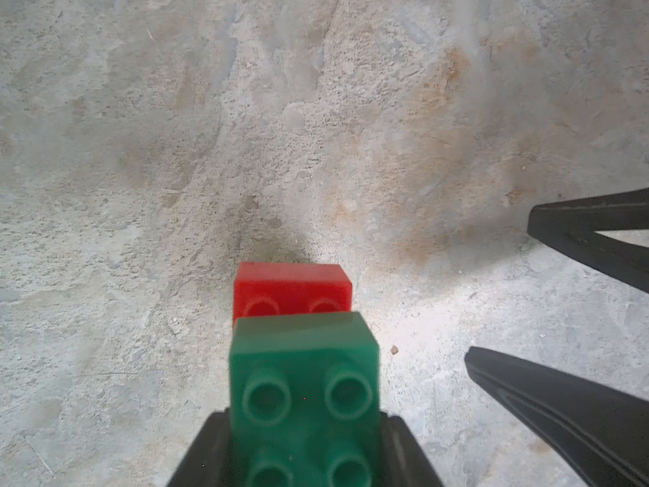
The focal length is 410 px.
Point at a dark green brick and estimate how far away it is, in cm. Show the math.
Position in the image: (305, 361)
Opposite edges: (232, 430), (379, 428)
Apparent size = sqrt((379 - 232)^2 + (430 - 428)^2) = 147 px
Real size: about 2.8 cm
Distance = focal length * real size / apparent size = 410 * 2.8 / 147 = 7.8 cm
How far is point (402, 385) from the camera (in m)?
0.193
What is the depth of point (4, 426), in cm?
18.0
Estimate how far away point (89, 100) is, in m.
0.157
